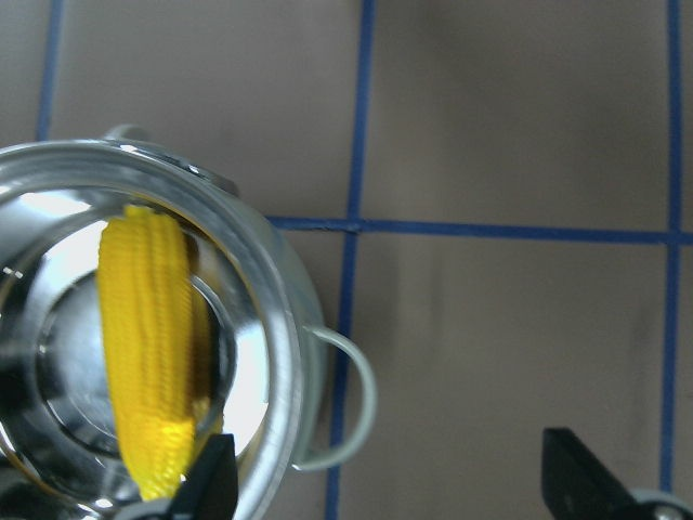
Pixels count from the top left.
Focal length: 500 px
### What depth would a depth sensor at the camera report for point [572, 246]?
[A] 82.7 centimetres [B] 37.8 centimetres [C] 180.9 centimetres
[B]

### Say how far point [515, 151] is from point [572, 246].
[A] 18.0 centimetres [B] 38.8 centimetres [C] 83.7 centimetres [D] 8.3 centimetres
[D]

### What's the camera depth reading for point [515, 151]?
[A] 24.0 centimetres [B] 59.3 centimetres [C] 93.0 centimetres [D] 37.7 centimetres
[D]

### What's the depth to point [282, 220]?
[A] 37.7 centimetres [B] 55.7 centimetres
[A]

### What's the depth to point [376, 115]?
[A] 37.7 centimetres [B] 317.7 centimetres [C] 76.7 centimetres [D] 156.1 centimetres
[A]

### Where along the depth axis is point [193, 449], counting from the camera?
[A] 57.5 centimetres [B] 28.9 centimetres [C] 14.6 centimetres
[B]

### Is point [106, 350] less than 20 centimetres out from the lens?
[A] No [B] Yes
[A]

